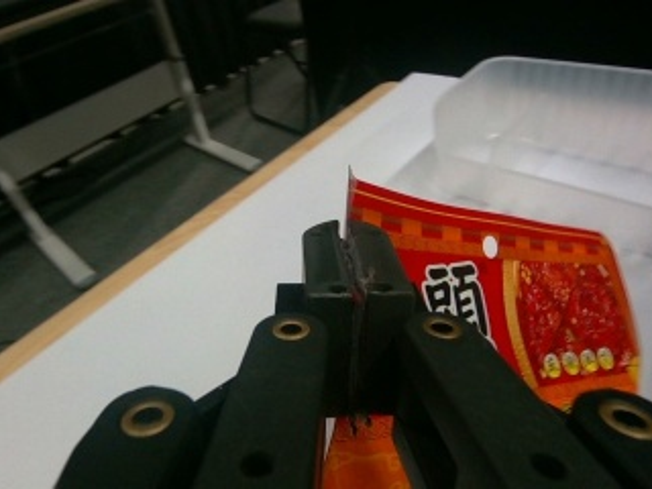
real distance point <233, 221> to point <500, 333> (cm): 37.7
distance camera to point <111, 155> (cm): 203.7
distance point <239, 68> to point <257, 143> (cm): 78.0
